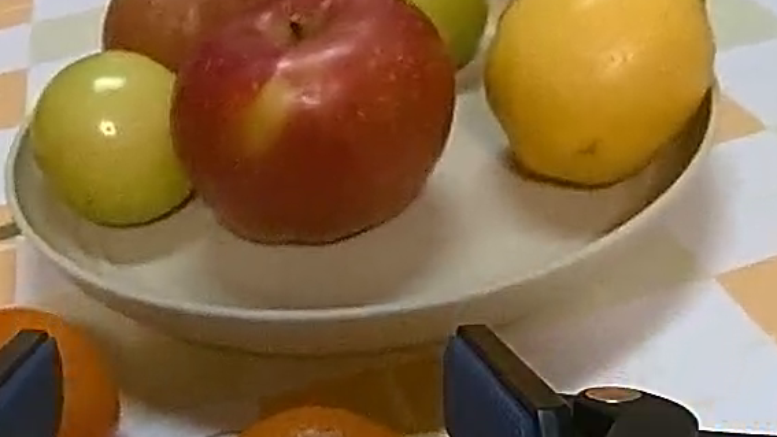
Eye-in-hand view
> From the camera's view, is it untrue that the red apple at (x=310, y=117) is not to the left of the smaller tangerine at (x=89, y=382)?
No
> Would turning the camera right swing it toward or away from the smaller tangerine at (x=89, y=382)?
Away from
> Tap the yellow fruit at (x=599, y=67) on its side farthest from the red apple. Does it scoot left or right as the camera sees it?
Left
